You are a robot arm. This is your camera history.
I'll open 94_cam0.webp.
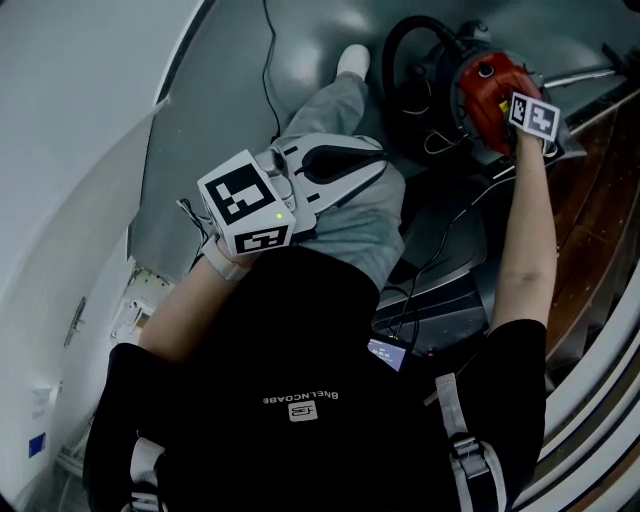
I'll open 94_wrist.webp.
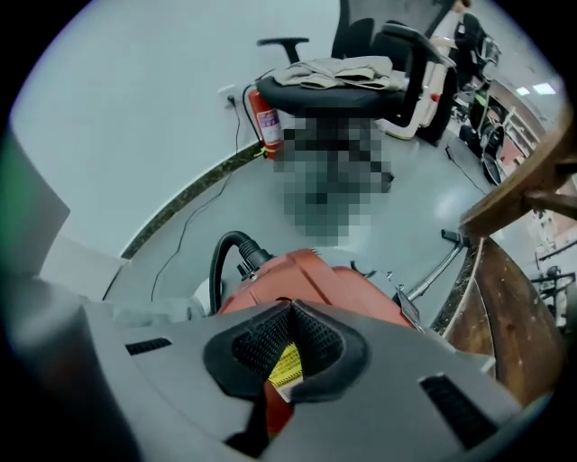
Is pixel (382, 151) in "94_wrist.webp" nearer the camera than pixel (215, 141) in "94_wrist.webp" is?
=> no
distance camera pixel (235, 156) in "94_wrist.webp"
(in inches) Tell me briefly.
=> The distance from the camera to pixel (235, 156) in "94_wrist.webp" is 30.4 inches.
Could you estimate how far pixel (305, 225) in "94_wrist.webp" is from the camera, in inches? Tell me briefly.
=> Pixel (305, 225) in "94_wrist.webp" appears at a camera distance of 25.3 inches.
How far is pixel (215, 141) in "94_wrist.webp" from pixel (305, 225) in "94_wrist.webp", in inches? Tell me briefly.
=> Taking depth into account, pixel (215, 141) in "94_wrist.webp" and pixel (305, 225) in "94_wrist.webp" are 27.1 inches apart.
